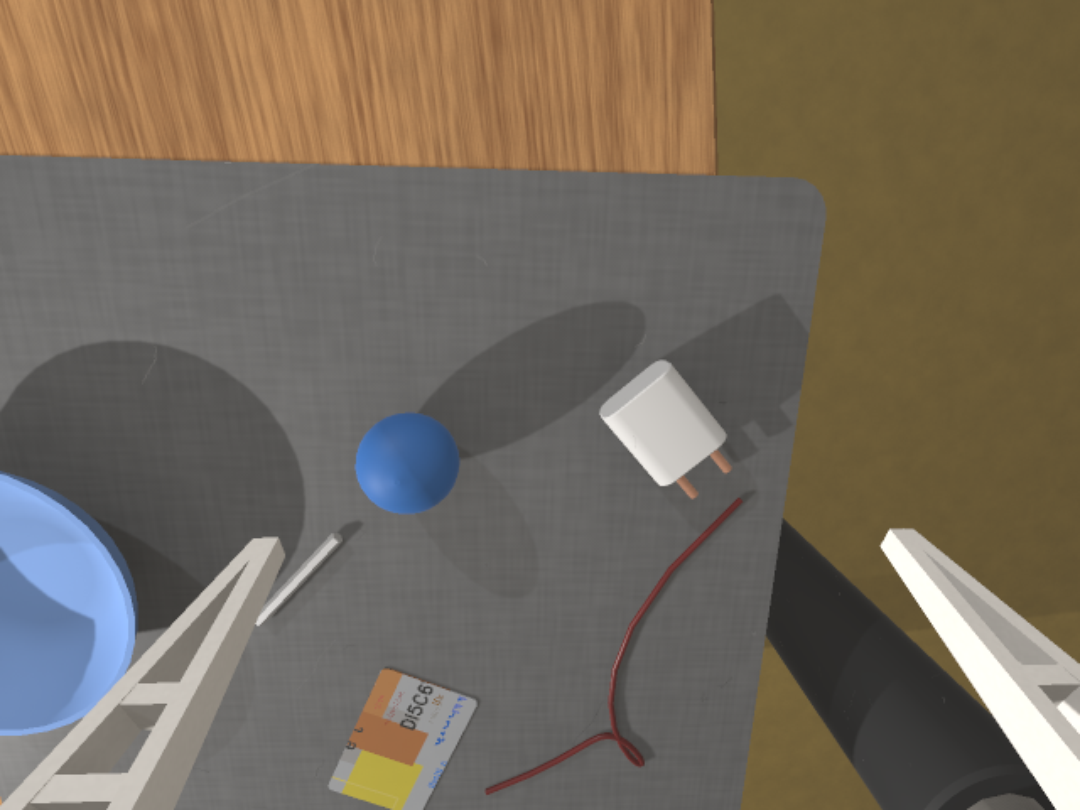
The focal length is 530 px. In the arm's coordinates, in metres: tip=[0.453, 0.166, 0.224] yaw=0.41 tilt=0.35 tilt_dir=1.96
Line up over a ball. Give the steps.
Ball: pixel (407, 463)
Where the gripper would land: (546, 372)
Gap right in the image ≈ -0.055 m
Gap up in the image ≈ -0.027 m
Image right, in the arm's axes = (cos(yaw), sin(yaw)) = (cos(0.41), sin(0.41)) = (0.917, 0.399)
Image up, in the arm's axes = (-sin(yaw), cos(yaw)) = (-0.399, 0.917)
Move = gap right · image right + gap up · image up = -0.055 · (0.917, 0.399) + (-0.027) · (-0.399, 0.917) = (-0.040, -0.047) m
Target = tip + move = (0.453, 0.166) + (-0.040, -0.047) = (0.413, 0.119) m
Distance to move = √((-0.040)² + (-0.047)²) = 0.062 m
Lined up before the move (within 0.02 m)? 0.062 ≥ 0.02, so no
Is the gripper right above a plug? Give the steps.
Plug: pixel (665, 426)
Where the gripper would land: (546, 372)
Gap right in the image ≈ 0.049 m
Gap up in the image ≈ -0.019 m
Image right, in the arm's axes = (cos(yaw), sin(yaw)) = (cos(0.41), sin(0.41)) = (0.917, 0.399)
Image up, in the arm's axes = (-sin(yaw), cos(yaw)) = (-0.399, 0.917)
Move = gap right · image right + gap up · image up = 0.049 · (0.917, 0.399) + (-0.019) · (-0.399, 0.917) = (0.053, 0.002) m
Target = tip + move = (0.453, 0.166) + (0.053, 0.002) = (0.506, 0.168) m
Distance to move = √(0.053² + 0.002²) = 0.053 m
Lined up (within 0.02 m)? 0.053 ≥ 0.02, so no
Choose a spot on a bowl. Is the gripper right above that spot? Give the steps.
Bowl: pixel (58, 610)
Where the gripper would land: (546, 372)
Gap right in the image ≈ -0.236 m
Gap up in the image ≈ -0.114 m
Image right, in the arm's axes = (cos(yaw), sin(yaw)) = (cos(0.41), sin(0.41)) = (0.917, 0.399)
Image up, in the arm's axes = (-sin(yaw), cos(yaw)) = (-0.399, 0.917)
Move = gap right · image right + gap up · image up = -0.236 · (0.917, 0.399) + (-0.114) · (-0.399, 0.917) = (-0.171, -0.199) m
Target = tip + move = (0.453, 0.166) + (-0.171, -0.199) = (0.282, -0.033) m
Distance to move = √((-0.171)² + (-0.199)²) = 0.262 m
Lined up (within 0.02 m)? 0.262 ≥ 0.02, so no
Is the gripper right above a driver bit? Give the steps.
Driver bit: pixel (299, 577)
Where the gripper would land: (546, 372)
Gap right in the image ≈ -0.119 m
Gap up in the image ≈ -0.099 m
Image right, in the arm's axes = (cos(yaw), sin(yaw)) = (cos(0.41), sin(0.41)) = (0.917, 0.399)
Image up, in the arm's axes = (-sin(yaw), cos(yaw)) = (-0.399, 0.917)
Move = gap right · image right + gap up · image up = -0.119 · (0.917, 0.399) + (-0.099) · (-0.399, 0.917) = (-0.070, -0.138) m
Target = tip + move = (0.453, 0.166) + (-0.070, -0.138) = (0.383, 0.028) m
Distance to move = √((-0.070)² + (-0.138)²) = 0.155 m
Lined up (within 0.02 m)? 0.155 ≥ 0.02, so no
